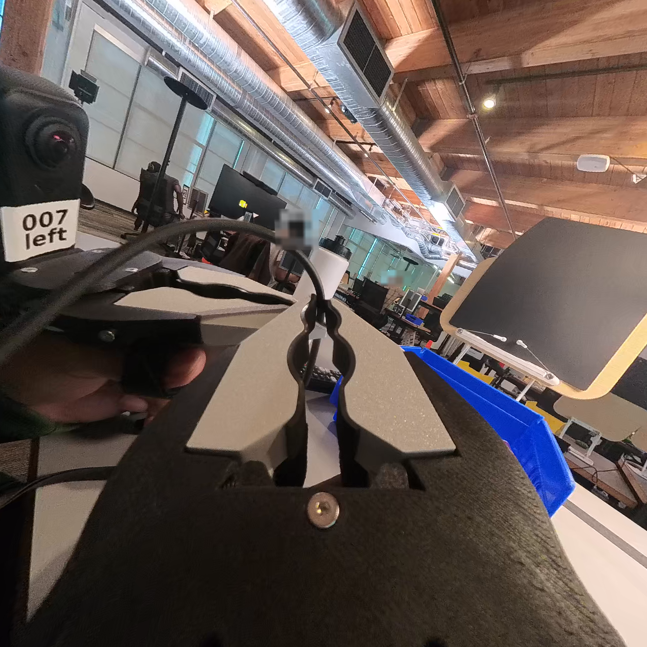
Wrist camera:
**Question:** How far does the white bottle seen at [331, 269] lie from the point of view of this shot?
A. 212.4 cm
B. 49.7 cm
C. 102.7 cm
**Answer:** B.

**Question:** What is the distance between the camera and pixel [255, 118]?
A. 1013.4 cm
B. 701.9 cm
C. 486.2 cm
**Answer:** C.

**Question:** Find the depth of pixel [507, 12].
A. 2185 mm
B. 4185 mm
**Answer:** A.

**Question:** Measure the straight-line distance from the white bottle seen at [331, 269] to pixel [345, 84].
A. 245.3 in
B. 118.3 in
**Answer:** B.

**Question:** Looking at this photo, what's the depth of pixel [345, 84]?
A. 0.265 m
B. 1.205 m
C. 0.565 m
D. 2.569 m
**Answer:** D.

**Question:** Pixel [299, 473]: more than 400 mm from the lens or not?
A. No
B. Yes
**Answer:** A.

